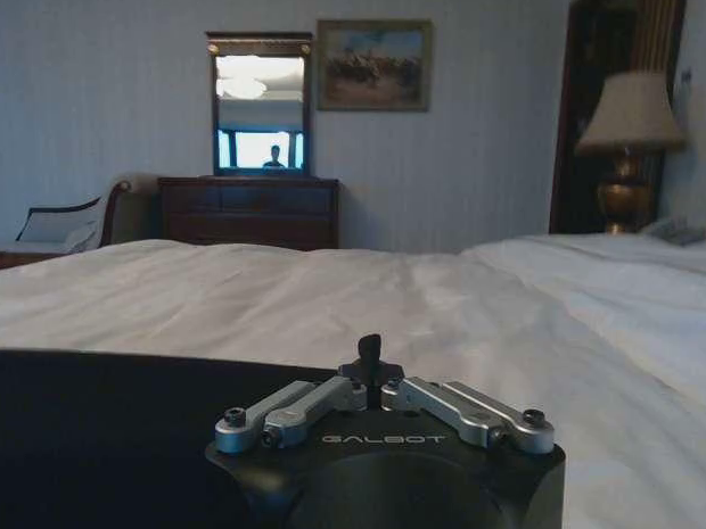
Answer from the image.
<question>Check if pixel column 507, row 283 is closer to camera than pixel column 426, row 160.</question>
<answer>Yes.</answer>
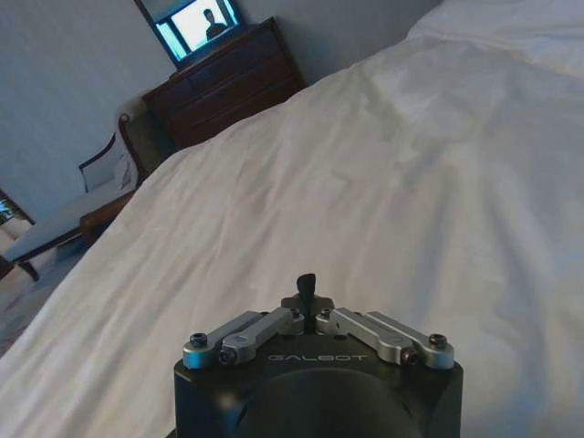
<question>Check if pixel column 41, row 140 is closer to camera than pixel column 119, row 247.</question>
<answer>No.</answer>
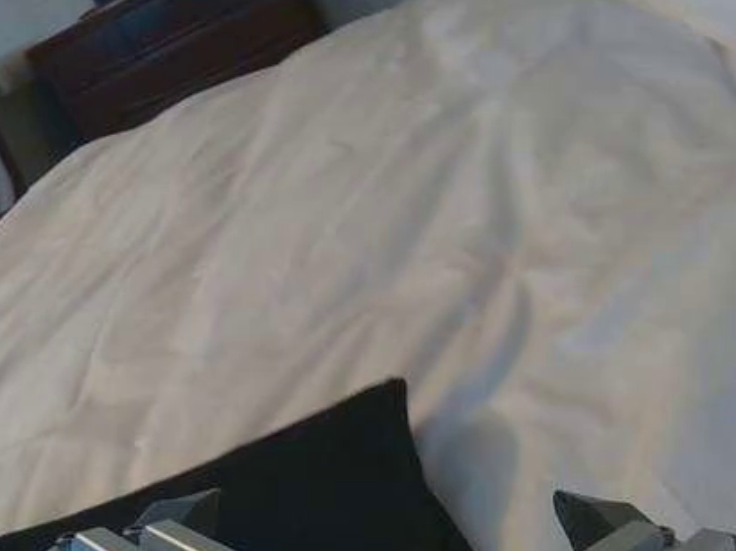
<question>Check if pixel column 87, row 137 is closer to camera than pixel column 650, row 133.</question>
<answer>No.</answer>
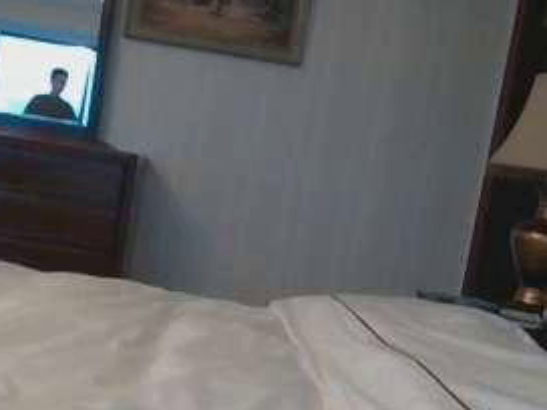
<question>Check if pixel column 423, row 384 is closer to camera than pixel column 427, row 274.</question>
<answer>Yes.</answer>
